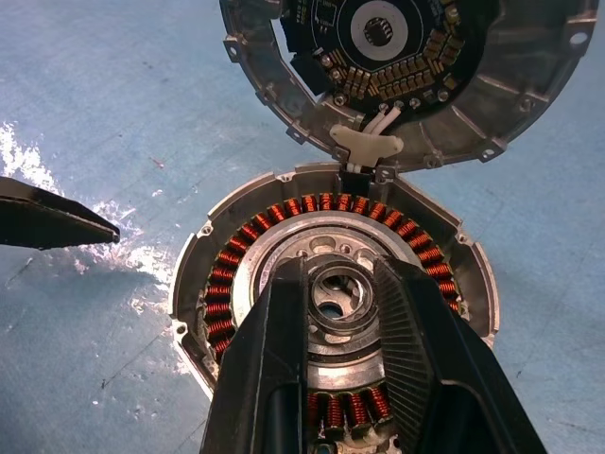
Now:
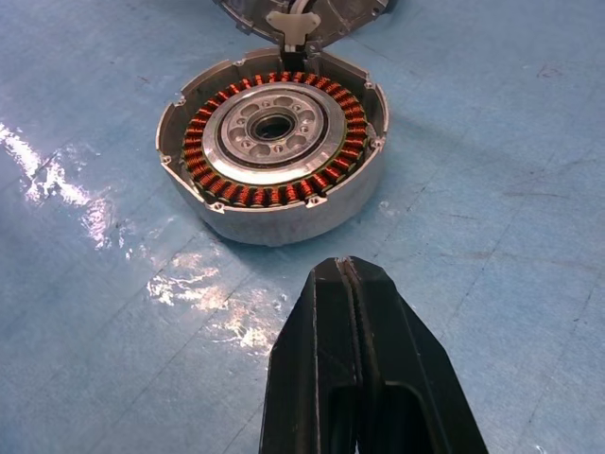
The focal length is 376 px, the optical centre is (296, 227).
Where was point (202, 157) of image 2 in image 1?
[230, 322]
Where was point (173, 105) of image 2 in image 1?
[196, 236]
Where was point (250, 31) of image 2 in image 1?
[303, 140]
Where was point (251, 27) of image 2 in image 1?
[307, 136]
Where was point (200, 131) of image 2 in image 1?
[230, 277]
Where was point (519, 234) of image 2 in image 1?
out of view
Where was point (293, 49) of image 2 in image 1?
[358, 170]
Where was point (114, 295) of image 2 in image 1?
out of view
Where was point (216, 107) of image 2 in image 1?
[252, 240]
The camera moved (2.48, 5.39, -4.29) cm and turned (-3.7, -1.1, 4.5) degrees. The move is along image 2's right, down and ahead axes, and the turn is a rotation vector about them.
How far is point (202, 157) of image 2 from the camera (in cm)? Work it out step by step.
Same point in image 1: (230, 322)
Lens distortion: small
Corrected for the turn = (230, 322) rotated by (3.7, 1.1, -4.5) degrees = (245, 301)
Disparity in y = 301 − 157 = 144 px
Pixels from centre = 301 − 227 = 74 px
Depth = (focal length × move down − pixels from centre × move ahead) / disparity = (376 × 5.39 − 74 × (-4.29)) / 144 = (2026.64 − (-317.46)) / 144 = 2344.1 / 144 = 16.3 cm
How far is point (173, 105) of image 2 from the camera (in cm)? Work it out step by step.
Same point in image 1: (196, 236)
Lens distortion: small
Corrected for the turn = (196, 236) rotated by (3.7, 1.1, -4.5) degrees = (204, 219)
Disparity in y = 219 − 105 = 114 px
Pixels from centre = 219 − 227 = -8 px
Depth = (focal length × move down − pixels from centre × move ahead) / disparity = (376 × 5.39 − (-8) × (-4.29)) / 114 = (2026.64 − 34.32) / 114 = 1992.32 / 114 = 17.5 cm
